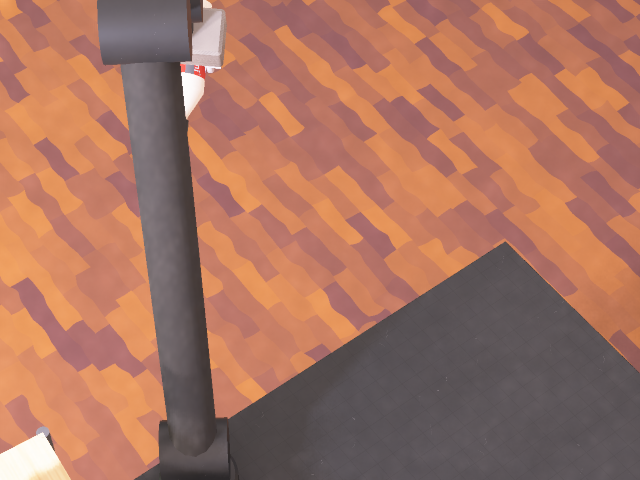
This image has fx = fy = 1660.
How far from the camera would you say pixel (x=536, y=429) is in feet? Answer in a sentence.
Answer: Pixel (x=536, y=429) has a depth from the camera of 6.8 ft.
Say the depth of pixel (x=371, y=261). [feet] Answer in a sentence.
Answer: Pixel (x=371, y=261) is at a depth of 10.9 ft.
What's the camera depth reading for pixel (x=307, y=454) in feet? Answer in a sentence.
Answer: In this image, the depth of pixel (x=307, y=454) is roughly 6.8 ft.
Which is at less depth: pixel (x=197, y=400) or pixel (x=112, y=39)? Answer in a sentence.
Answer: Between pixel (x=197, y=400) and pixel (x=112, y=39), the one more in the foreground is pixel (x=112, y=39).
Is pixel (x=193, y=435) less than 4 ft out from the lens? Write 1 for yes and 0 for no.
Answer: 0
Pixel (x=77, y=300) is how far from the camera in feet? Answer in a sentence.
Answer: The range from the camera to pixel (x=77, y=300) is 10.7 ft.
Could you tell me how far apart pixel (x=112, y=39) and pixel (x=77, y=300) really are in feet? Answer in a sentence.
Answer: Between pixel (x=112, y=39) and pixel (x=77, y=300), the distance is 6.0 ft.
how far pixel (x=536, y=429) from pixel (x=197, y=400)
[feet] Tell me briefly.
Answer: Straight-line distance, pixel (x=536, y=429) to pixel (x=197, y=400): 1.5 ft.
